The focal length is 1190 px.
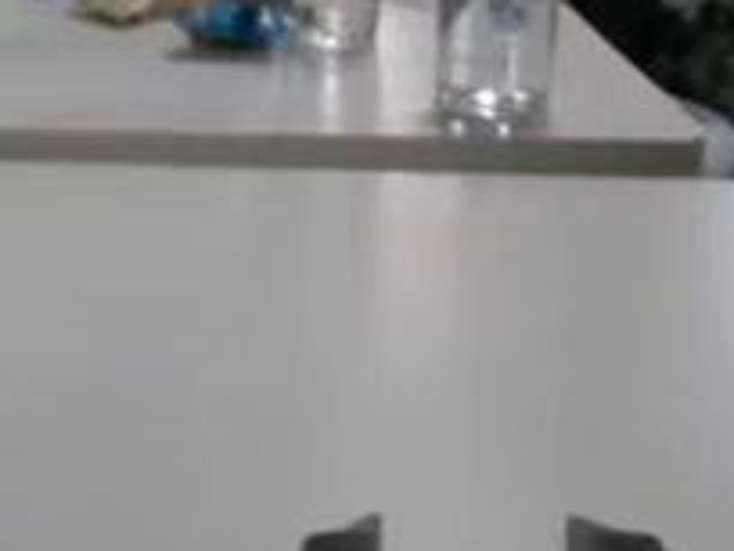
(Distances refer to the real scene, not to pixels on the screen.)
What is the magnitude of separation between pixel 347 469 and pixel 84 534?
0.258 feet

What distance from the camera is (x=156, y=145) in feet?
2.08

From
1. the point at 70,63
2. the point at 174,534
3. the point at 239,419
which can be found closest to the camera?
the point at 174,534

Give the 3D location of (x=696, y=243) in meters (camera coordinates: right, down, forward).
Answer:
(0.147, -0.014, 0.523)

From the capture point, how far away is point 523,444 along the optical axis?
372 mm

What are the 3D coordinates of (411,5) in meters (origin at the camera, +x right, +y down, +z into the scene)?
(0.036, -0.214, 0.941)

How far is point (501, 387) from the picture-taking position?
40.5 cm

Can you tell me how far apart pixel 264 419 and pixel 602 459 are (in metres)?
0.11

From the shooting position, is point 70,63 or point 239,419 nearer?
point 239,419

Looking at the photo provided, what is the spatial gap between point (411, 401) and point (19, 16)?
1.948 ft

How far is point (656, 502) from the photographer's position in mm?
348

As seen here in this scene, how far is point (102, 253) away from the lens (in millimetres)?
487

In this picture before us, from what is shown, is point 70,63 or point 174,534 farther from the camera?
point 70,63

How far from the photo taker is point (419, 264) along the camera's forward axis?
1.608 ft

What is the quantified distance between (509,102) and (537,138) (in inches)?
1.43

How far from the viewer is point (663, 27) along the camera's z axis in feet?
7.80

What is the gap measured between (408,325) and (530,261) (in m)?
0.08

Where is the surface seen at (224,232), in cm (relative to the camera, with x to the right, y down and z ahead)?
(-6.0, -1.9, 51.1)

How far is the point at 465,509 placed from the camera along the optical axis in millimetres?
340

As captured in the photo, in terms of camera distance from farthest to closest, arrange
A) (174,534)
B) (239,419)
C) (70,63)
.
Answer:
(70,63)
(239,419)
(174,534)

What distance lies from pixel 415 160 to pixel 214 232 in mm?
168

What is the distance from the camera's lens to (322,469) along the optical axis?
0.35 m
